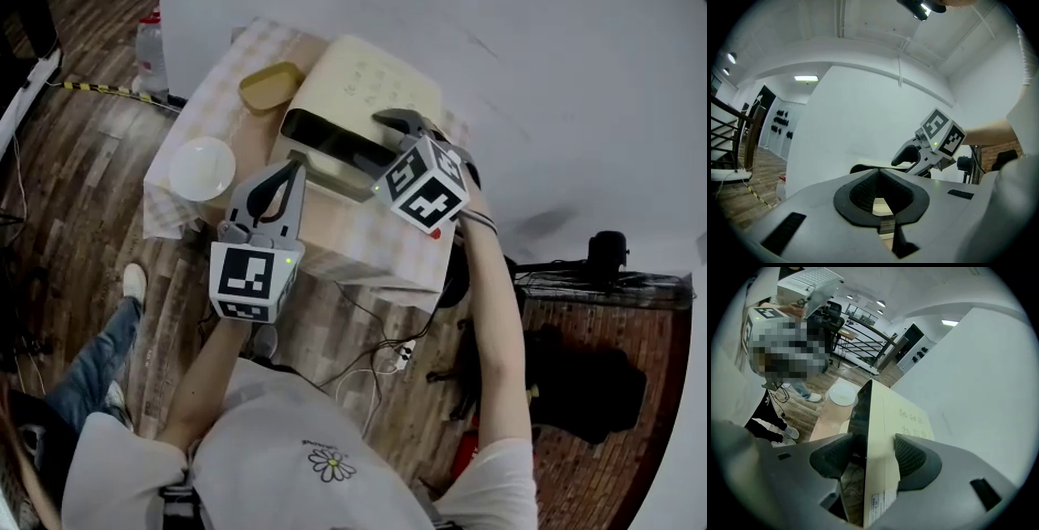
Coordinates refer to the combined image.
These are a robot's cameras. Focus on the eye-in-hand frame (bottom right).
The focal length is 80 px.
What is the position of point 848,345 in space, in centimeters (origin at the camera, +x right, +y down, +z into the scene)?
(-80.0, -157.3, 209.5)

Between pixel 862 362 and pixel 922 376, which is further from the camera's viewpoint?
pixel 862 362

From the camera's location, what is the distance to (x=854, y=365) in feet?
6.612

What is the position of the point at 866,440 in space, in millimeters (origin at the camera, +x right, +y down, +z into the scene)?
(-9, 52, 82)

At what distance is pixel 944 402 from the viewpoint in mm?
413

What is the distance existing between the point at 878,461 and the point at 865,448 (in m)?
0.022

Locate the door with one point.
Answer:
(860, 416)

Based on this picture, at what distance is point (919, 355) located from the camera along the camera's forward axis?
3.574 m

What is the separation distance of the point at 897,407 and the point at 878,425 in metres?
0.066

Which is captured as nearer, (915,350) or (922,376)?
(922,376)

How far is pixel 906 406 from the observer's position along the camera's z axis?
0.562 feet

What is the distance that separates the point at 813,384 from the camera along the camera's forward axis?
1.098m

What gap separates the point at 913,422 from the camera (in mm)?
151

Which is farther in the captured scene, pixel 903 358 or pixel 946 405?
pixel 903 358

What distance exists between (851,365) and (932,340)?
4.372m

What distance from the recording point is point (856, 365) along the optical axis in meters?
2.049

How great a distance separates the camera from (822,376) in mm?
1278

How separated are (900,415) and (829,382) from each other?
1492mm
